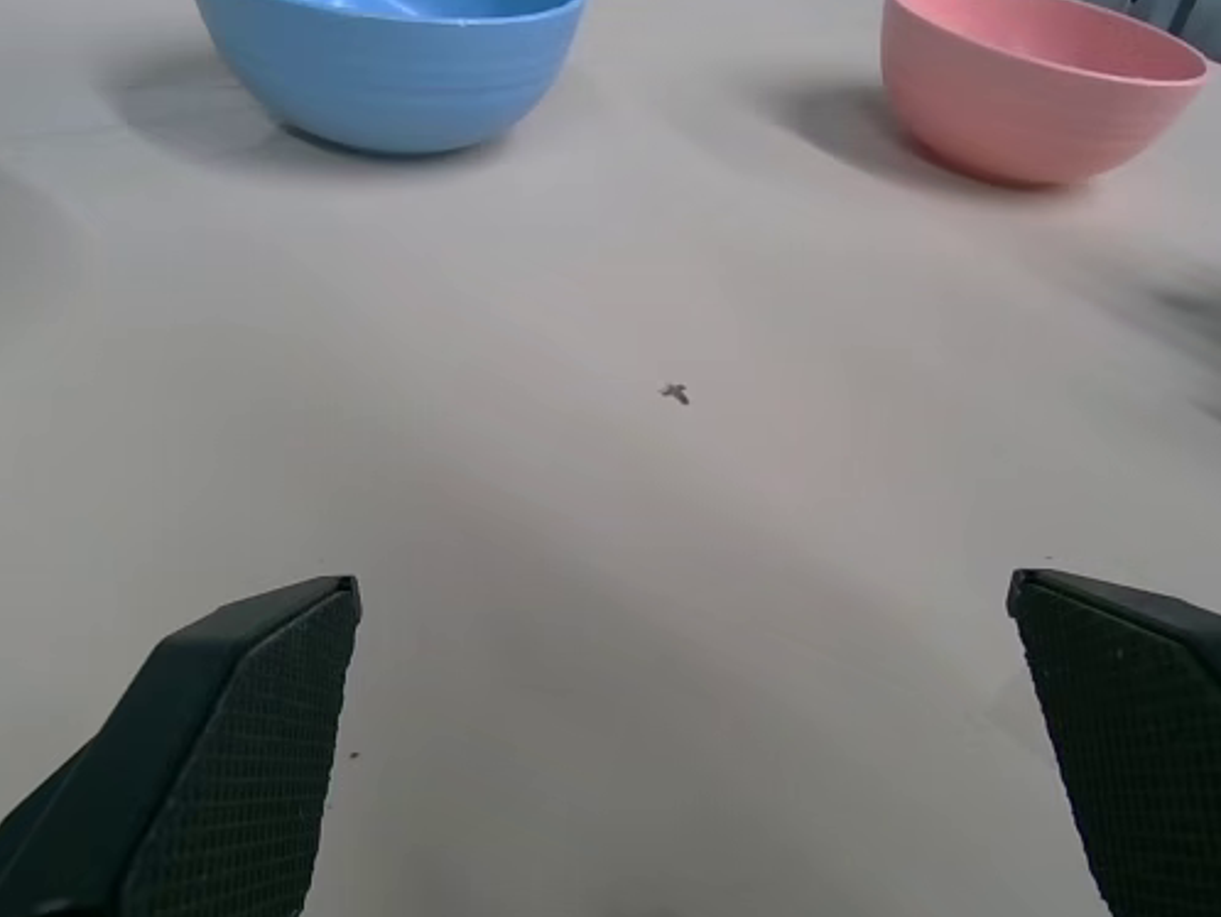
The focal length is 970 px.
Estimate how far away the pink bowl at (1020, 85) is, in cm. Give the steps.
True size ~ 11.3 cm
Edges: (883, 58), (1176, 117)
Apparent size = sqrt((1176 - 883)**2 + (117 - 58)**2) = 299 px
Distance from the camera = focal length * true size / apparent size = 970 * 11.3 / 299 = 36.7 cm
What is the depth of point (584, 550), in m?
0.204
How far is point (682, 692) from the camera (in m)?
0.179
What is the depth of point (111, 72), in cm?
36.0
